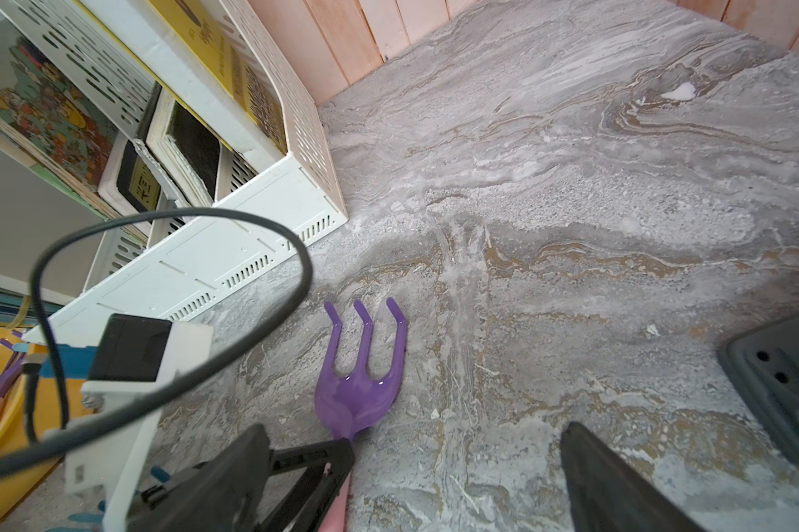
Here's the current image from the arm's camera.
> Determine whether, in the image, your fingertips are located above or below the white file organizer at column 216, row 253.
The fingertips appear below the white file organizer at column 216, row 253 in the image.
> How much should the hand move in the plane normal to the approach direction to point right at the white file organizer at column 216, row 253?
Move the gripper 8.1 inches to the left and 1.5 inches down.
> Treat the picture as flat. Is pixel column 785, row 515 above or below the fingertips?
In the picture, pixel column 785, row 515 is below the fingertips.
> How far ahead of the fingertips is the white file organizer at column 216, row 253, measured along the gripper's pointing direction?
Still 8.5 inches.
